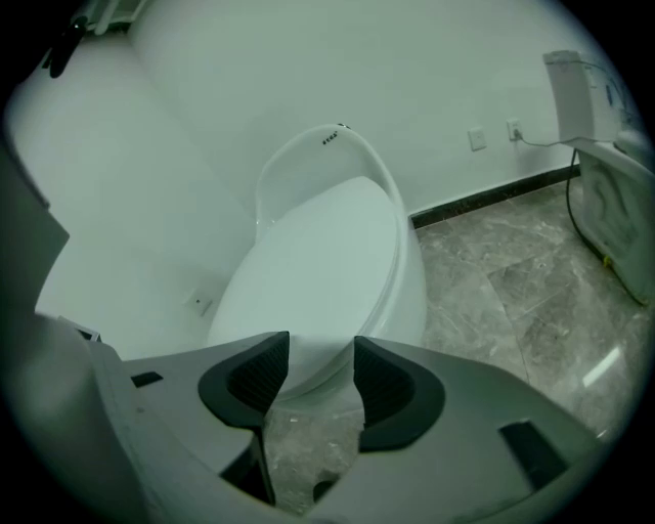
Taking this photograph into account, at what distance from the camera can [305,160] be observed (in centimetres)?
36.4

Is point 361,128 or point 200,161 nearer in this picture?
point 361,128

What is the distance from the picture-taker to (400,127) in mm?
445

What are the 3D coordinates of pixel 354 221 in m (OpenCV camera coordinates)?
(0.033, -0.047, 0.173)

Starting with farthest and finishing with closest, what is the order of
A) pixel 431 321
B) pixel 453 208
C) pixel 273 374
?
pixel 453 208 → pixel 431 321 → pixel 273 374

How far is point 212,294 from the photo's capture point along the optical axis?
0.574 metres

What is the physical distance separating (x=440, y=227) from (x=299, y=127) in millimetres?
779

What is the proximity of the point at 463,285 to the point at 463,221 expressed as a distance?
0.356m

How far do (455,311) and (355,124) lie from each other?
0.756 metres

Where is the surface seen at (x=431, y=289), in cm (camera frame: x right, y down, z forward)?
(37.9, 9.7, 48.6)

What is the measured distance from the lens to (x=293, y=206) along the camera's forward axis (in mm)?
421

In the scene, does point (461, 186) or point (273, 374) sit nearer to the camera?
point (273, 374)

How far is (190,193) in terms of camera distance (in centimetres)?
56.1

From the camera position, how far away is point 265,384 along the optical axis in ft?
0.217

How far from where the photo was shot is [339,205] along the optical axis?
218 millimetres

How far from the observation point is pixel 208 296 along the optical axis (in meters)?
0.551

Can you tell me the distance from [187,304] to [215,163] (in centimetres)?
73.8

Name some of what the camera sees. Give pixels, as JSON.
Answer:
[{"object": "lid", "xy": [317, 267]}]
